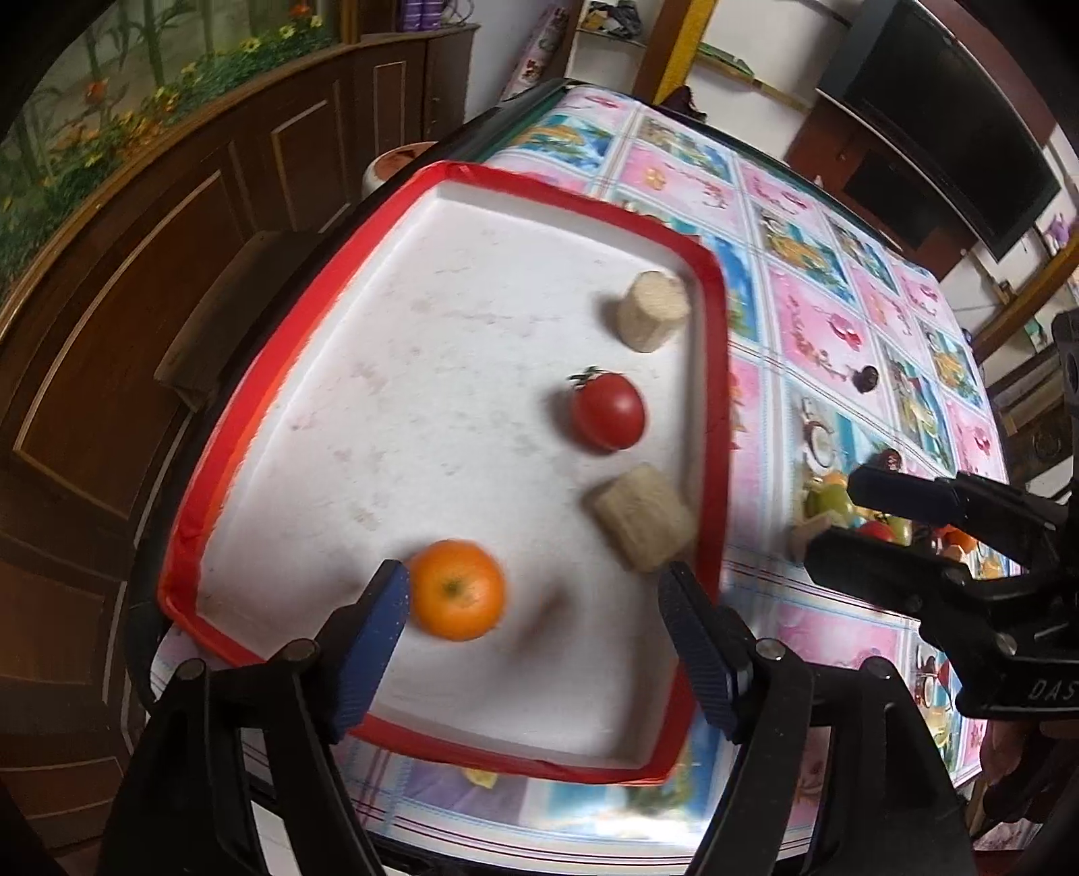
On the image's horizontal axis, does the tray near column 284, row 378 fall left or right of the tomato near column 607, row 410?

left

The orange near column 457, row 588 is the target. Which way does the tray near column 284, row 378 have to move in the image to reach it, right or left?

right

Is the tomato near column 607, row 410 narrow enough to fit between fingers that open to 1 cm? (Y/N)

N

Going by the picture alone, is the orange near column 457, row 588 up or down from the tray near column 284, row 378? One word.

down

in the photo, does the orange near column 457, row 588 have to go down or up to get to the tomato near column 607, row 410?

up

